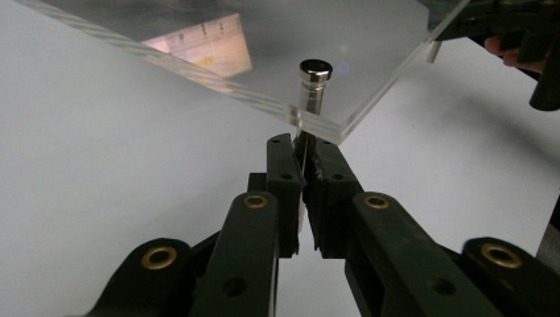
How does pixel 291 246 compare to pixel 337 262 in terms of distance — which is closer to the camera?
pixel 291 246

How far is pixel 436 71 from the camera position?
32.7cm

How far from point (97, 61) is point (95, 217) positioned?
0.376 feet

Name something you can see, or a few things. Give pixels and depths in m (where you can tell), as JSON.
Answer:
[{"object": "clear panel", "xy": [264, 45]}, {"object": "metal pin", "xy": [311, 99], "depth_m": 0.086}]

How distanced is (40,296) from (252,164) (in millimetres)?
110

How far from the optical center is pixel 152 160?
15.6 cm

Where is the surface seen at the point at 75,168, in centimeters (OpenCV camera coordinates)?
(-10.1, 0.5, 14.1)

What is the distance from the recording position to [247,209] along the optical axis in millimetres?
68

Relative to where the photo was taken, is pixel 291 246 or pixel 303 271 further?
pixel 303 271

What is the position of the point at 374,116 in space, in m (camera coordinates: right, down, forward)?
(0.078, -0.035, 0.238)

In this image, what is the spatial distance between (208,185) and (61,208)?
0.217ft

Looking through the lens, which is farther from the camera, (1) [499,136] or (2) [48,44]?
(1) [499,136]

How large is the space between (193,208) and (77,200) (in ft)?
0.172

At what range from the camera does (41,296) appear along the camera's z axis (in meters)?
0.108

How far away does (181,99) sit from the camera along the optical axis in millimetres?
188

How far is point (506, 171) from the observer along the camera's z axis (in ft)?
0.816

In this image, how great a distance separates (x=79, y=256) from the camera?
0.119m

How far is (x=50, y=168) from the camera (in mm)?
138
